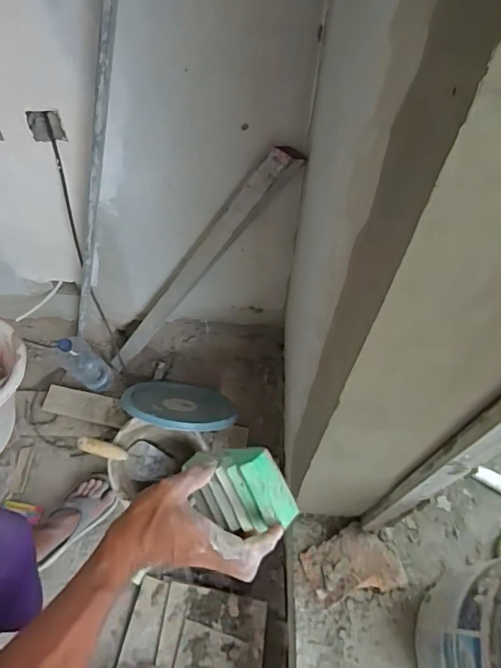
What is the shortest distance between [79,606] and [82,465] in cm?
92.2

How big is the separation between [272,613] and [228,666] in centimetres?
13.2

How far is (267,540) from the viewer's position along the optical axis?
49.4 cm

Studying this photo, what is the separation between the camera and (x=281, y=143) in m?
0.736

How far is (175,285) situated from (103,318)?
371 mm

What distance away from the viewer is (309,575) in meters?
0.927

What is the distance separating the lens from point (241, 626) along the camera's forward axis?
1.078 meters

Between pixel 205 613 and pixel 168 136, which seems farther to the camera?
pixel 205 613

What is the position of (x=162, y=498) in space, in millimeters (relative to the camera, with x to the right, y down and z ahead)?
(-91, 158, 492)

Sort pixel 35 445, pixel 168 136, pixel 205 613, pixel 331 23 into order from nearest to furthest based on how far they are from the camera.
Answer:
1. pixel 331 23
2. pixel 168 136
3. pixel 205 613
4. pixel 35 445

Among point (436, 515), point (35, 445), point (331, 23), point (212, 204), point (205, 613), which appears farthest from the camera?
point (35, 445)

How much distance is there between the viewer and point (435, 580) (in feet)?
3.061

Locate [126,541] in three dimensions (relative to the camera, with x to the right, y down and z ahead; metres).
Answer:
(-0.121, 0.190, 0.470)

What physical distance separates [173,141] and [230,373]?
0.824m

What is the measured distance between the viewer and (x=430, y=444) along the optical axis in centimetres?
57.2

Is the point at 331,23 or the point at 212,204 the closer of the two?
the point at 331,23

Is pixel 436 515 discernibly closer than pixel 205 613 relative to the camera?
Yes

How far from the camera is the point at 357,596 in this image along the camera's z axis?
92.4 cm

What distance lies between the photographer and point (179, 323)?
4.548 ft

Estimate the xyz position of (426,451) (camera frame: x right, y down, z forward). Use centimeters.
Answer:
(19.9, 12.8, 59.7)

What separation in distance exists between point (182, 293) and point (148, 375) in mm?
468

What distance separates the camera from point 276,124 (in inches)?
27.95

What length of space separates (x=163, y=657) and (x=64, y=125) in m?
1.080
